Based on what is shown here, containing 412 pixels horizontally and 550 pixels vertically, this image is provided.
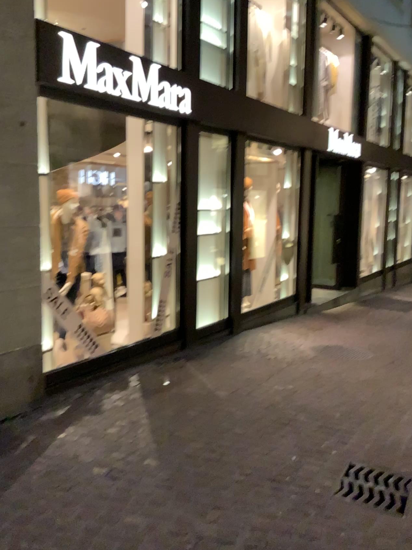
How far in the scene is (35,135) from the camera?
3.75 m

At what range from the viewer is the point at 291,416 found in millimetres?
3888

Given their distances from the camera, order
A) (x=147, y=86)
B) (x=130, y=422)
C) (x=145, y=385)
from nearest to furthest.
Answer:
(x=130, y=422)
(x=145, y=385)
(x=147, y=86)

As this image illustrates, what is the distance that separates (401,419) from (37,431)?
2.61 m

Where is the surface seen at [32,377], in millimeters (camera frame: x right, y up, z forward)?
(-1287, -762, 3906)

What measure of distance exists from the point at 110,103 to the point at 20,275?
5.49 feet

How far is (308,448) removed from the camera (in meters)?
3.37

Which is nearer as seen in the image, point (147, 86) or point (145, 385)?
point (145, 385)

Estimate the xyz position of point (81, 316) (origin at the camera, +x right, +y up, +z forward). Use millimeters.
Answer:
(-1083, -362, 4553)

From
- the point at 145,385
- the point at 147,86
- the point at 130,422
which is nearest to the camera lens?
the point at 130,422

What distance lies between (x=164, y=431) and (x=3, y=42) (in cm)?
282

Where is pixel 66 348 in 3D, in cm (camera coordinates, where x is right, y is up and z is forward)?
(-118, -62, 446)

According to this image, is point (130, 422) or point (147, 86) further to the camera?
point (147, 86)

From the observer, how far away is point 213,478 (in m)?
2.93

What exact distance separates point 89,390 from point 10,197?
1.66m

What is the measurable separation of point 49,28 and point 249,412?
320 cm

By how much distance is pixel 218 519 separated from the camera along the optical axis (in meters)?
2.52

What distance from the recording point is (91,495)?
2693 mm

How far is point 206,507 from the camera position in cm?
262

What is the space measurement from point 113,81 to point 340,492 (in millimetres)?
3528

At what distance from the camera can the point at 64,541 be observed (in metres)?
2.31

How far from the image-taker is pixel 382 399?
4312 mm
